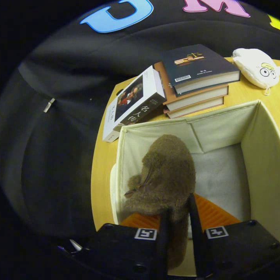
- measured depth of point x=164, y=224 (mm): 73
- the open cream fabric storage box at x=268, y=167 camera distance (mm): 96
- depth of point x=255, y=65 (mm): 180
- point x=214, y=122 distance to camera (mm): 154
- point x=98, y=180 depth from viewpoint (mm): 423
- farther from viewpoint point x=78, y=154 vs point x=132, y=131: point x=78, y=154
